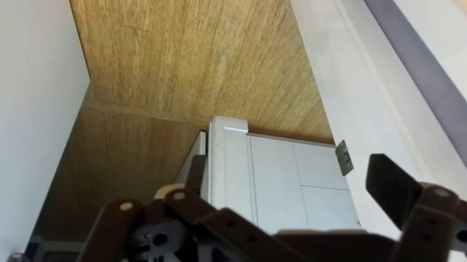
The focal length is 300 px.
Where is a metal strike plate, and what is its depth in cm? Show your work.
Position in the image: (344, 158)
Opposite edges: (339, 143), (348, 173)
Apparent size = sqrt((348 - 339)^2 + (173 - 143)^2) = 31 px
True size: about 5.5 cm
Distance from the camera = focal length * true size / apparent size = 300 * 5.5 / 31 = 53.2 cm
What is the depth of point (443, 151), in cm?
37.7
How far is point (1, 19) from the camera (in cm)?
86.3
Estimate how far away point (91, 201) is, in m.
3.114
